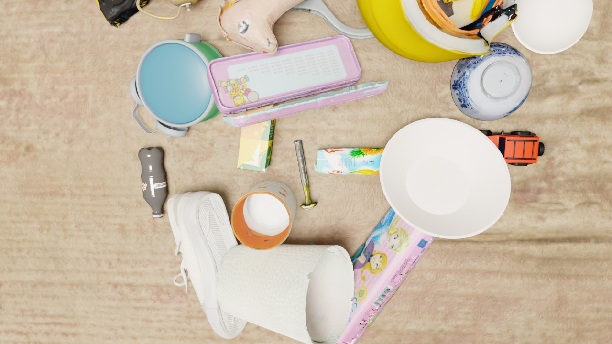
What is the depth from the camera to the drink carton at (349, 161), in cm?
64.6
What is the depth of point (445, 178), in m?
0.586
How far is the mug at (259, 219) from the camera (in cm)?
63.4
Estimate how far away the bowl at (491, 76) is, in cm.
61.6
